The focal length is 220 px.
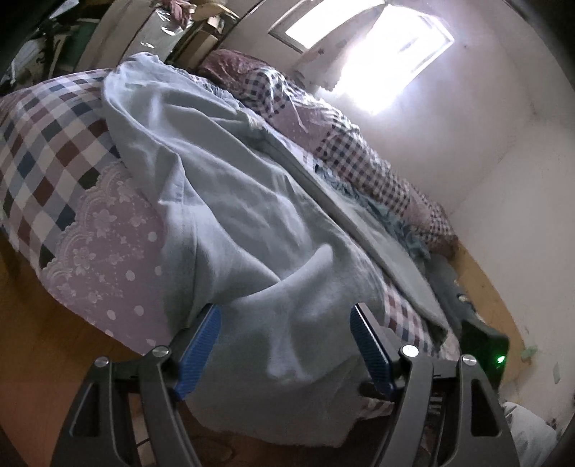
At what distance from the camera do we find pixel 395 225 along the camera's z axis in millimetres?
702

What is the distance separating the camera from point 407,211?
3.712ft

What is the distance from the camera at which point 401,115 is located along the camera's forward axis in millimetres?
1219

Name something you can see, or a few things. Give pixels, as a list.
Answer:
- lilac lace skirt [108, 258]
- pale blue garment [222, 229]

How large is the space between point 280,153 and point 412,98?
1539mm

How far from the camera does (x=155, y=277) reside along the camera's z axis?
17.1cm

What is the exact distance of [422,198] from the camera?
127.4 centimetres

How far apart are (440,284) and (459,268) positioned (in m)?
0.408

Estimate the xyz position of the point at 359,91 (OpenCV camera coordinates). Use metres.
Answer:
(0.535, -1.102, 1.186)

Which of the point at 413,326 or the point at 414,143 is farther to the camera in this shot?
the point at 414,143

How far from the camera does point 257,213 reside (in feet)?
0.746

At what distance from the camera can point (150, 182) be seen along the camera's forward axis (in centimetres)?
16.8

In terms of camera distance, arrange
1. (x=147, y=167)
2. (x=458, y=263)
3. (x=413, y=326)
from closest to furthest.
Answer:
(x=147, y=167), (x=413, y=326), (x=458, y=263)

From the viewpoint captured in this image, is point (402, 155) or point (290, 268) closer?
point (290, 268)

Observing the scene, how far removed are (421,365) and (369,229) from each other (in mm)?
506

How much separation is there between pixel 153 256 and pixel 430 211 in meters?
1.521

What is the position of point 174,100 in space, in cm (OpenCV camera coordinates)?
(-15.7, -21.5, 23.6)

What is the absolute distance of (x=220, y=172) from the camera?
21.9cm
